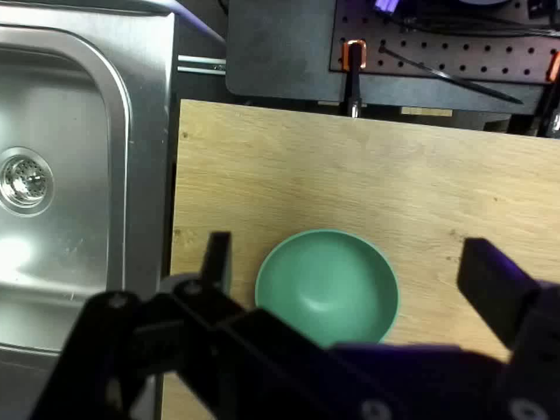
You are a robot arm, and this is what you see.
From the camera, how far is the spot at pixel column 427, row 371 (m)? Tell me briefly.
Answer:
0.090 m, roughly.
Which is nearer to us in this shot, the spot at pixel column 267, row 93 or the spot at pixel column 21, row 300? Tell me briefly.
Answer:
The spot at pixel column 267, row 93, I think.
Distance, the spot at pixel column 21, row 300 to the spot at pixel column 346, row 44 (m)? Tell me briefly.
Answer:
Roughly 0.654 m.
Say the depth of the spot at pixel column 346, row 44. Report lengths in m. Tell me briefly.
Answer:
Somewhere near 0.557 m.
